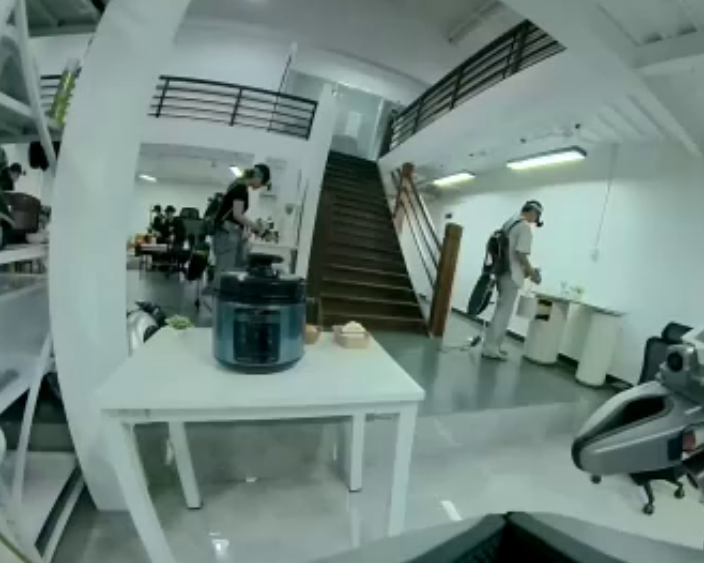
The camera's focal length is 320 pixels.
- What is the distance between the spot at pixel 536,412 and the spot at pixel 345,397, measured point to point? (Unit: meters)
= 1.73
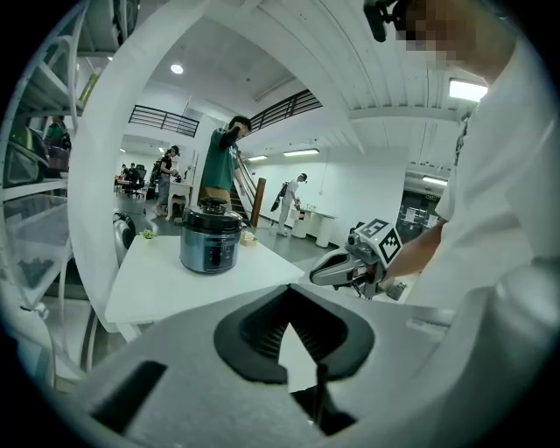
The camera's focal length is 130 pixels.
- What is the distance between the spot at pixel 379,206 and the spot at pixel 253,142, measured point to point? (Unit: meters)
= 4.10
